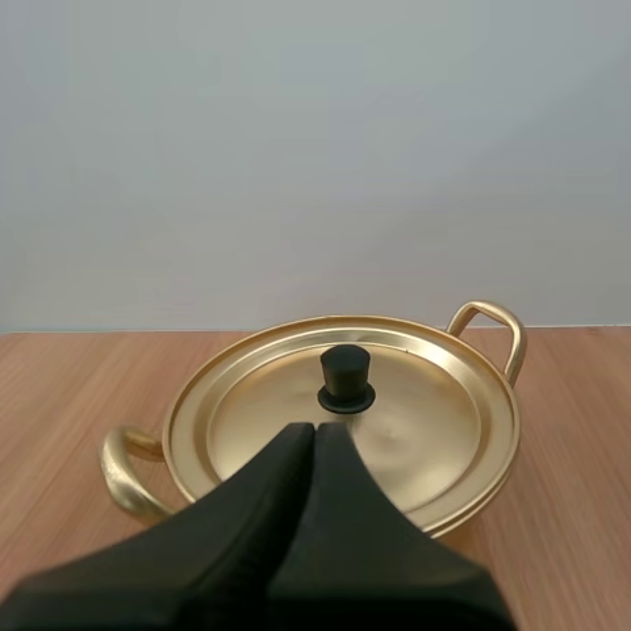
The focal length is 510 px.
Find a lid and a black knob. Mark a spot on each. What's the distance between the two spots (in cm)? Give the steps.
Lid: pixel (426, 408), depth ≈ 24.7 cm
Black knob: pixel (347, 393), depth ≈ 23.6 cm
Difference across the image ≈ 3.8 cm
Depth difference = 24.7 - 23.6 = 1.1 cm
Distance = √(difference across the image² + depth difference²) = √(3.8² + 1.1²) = 4.0 cm
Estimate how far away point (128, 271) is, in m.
0.422
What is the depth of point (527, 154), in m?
0.375
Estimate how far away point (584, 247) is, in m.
0.413
